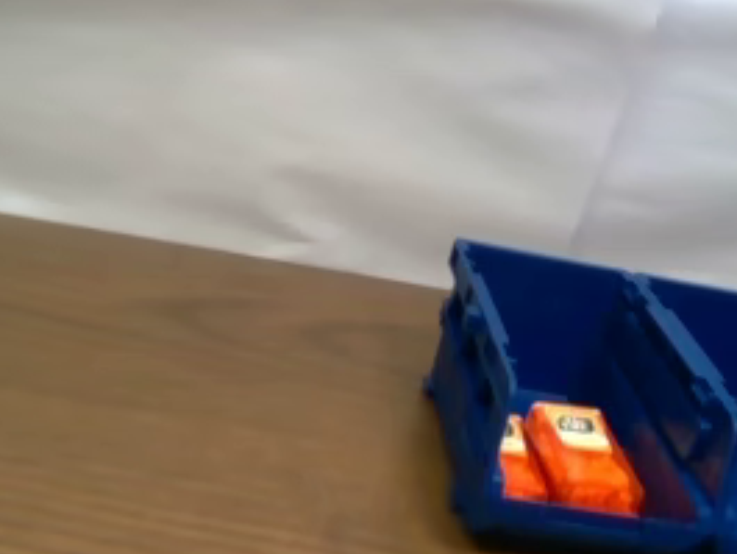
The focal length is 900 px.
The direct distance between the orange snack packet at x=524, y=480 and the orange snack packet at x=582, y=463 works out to 2.7 centimetres.
